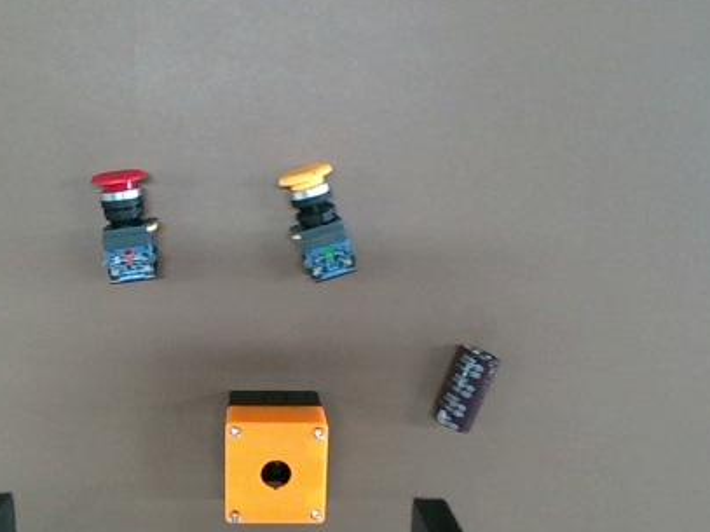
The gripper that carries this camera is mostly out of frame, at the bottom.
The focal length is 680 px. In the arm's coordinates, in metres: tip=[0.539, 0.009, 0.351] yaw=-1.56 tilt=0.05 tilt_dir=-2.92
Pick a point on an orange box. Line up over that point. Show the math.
Orange box: at (278, 431)
Going straight down, the gripper lands at: (240, 272)
Error right in the picture ≈ 0.025 m
Error up in the picture ≈ -0.103 m
Picture right, in the arm's axes = (cos(yaw), sin(yaw)) = (cos(-1.56), sin(-1.56)) = (0.011, -1.000)
Picture up, in the arm's axes = (-sin(yaw), cos(yaw)) = (1.000, 0.011)
Move = error right × picture right + error up × picture up = 0.025 × (0.011, -1.000) + (-0.103) × (1.000, 0.011) = (-0.103, -0.026) m
Target = tip + move = (0.539, 0.009) + (-0.103, -0.026) = (0.436, -0.017) m
Length of the move = √((-0.103)² + (-0.026)²) = 0.106 m
Lined up already (within 0.02 m)? 0.106 ≥ 0.02, so no
